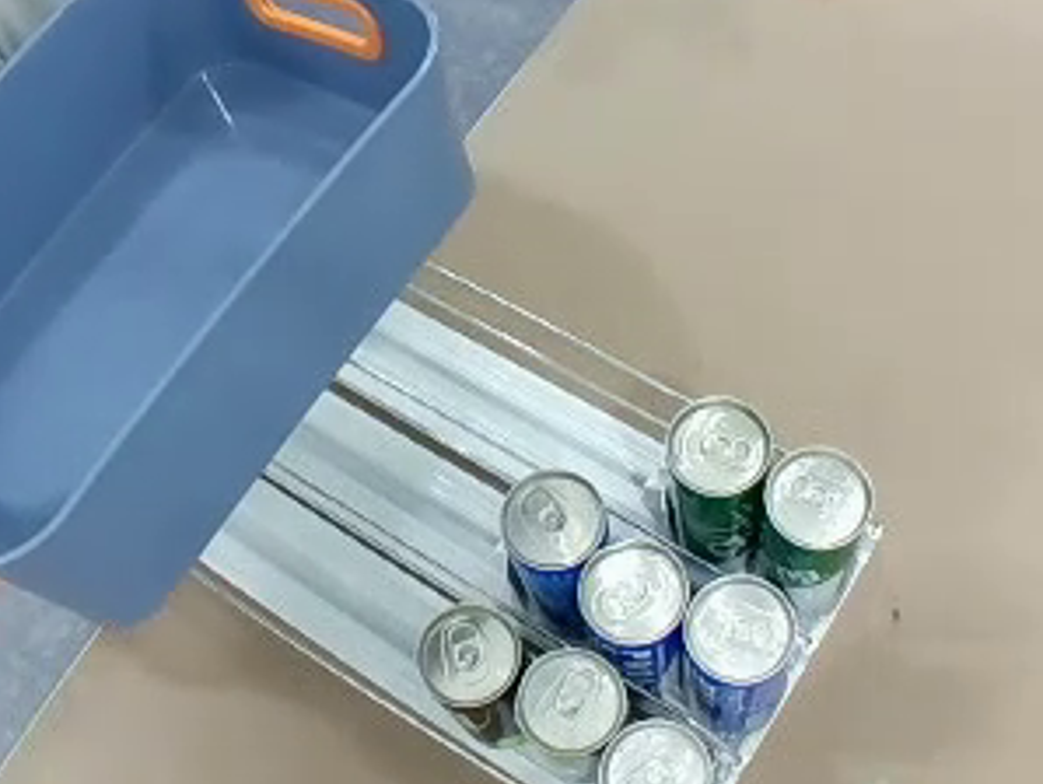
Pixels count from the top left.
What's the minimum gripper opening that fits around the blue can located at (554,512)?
4.1 cm.

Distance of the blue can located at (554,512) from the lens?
60.0 cm.

